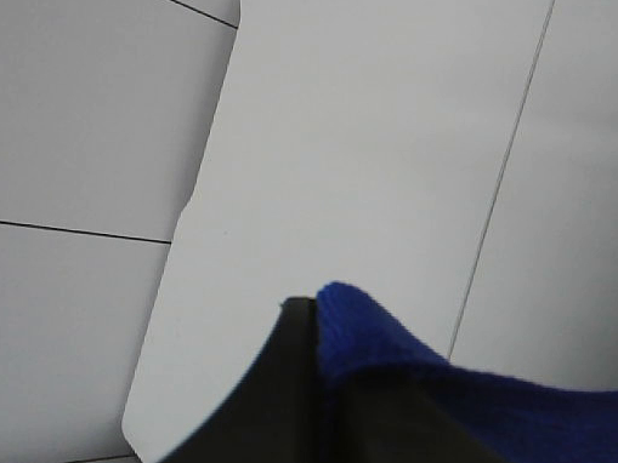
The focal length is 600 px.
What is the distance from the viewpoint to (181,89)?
100.4 centimetres

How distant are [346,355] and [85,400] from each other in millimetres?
1065

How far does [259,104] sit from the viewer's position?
3.021 feet

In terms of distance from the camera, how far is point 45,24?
2.790 ft

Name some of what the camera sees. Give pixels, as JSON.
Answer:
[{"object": "towel", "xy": [515, 416]}]

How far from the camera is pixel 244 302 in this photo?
883 mm

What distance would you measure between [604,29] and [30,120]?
754mm

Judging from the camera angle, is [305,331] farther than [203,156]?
No

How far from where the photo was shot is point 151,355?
1.061 m

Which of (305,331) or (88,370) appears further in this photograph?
(88,370)

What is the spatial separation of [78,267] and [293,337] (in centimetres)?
95.2

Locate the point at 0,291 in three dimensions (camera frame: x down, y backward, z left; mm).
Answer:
(88, -914, 457)

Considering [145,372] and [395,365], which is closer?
[395,365]

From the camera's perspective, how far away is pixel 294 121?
850 mm

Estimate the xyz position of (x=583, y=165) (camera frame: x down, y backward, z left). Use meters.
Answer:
(-0.059, -0.532, -0.245)

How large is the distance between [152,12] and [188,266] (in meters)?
0.416

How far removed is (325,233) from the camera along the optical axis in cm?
77.2

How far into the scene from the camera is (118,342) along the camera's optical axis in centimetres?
105.7
